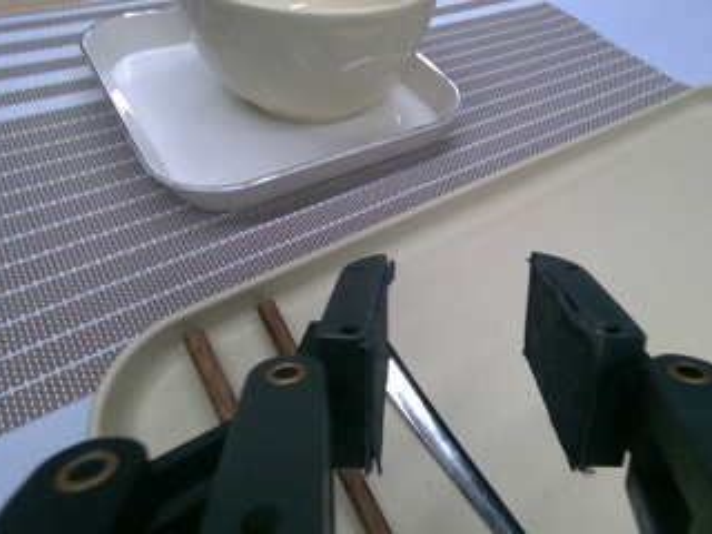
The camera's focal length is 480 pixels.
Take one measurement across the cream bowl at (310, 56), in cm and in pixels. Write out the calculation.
True size ≈ 9.1 cm
Opposite edges: (205, 61), (412, 61)
Apparent size = 412 - 205 = 207 px
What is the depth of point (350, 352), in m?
0.074
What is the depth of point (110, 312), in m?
0.161
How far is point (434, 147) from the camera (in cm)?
24.2
